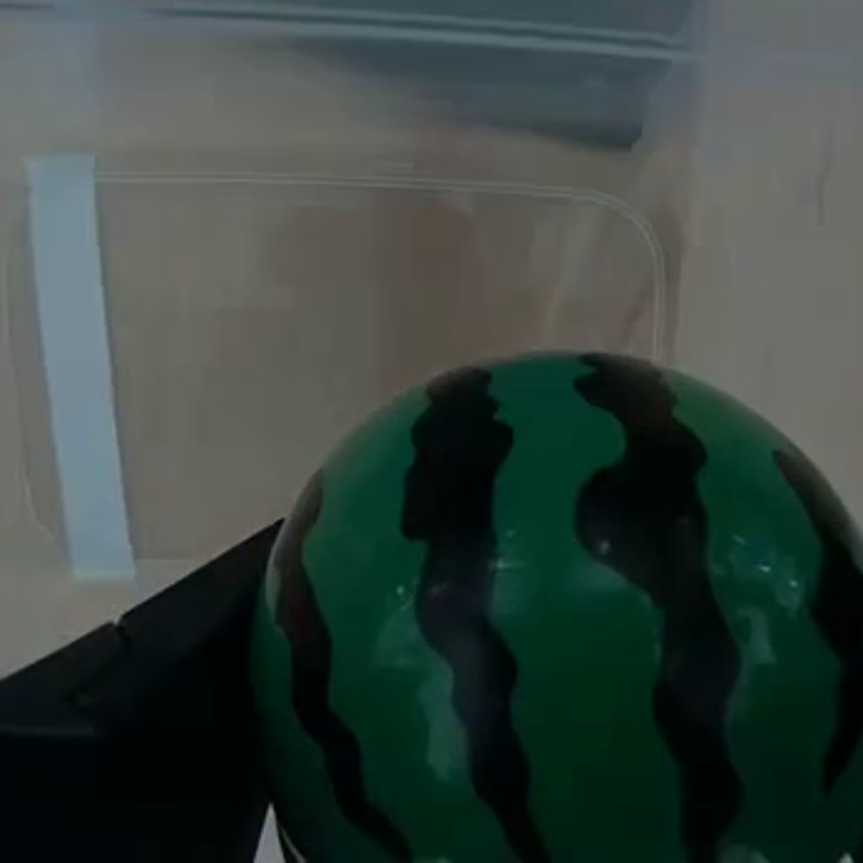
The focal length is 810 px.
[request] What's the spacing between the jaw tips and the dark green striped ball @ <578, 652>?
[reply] About 5.0 cm.
